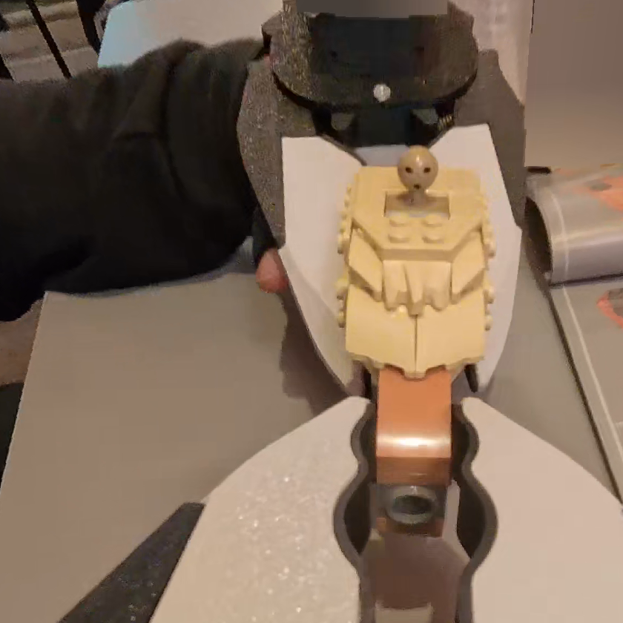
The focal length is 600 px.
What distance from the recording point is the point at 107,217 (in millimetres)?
349

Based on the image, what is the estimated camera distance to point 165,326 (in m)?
0.340

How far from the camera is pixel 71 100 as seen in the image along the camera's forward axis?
353 millimetres

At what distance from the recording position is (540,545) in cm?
7.7

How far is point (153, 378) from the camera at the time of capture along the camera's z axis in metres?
0.310

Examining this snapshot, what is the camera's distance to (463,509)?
3.76 inches

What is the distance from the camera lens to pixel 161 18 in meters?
0.748

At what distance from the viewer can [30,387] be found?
1.067ft
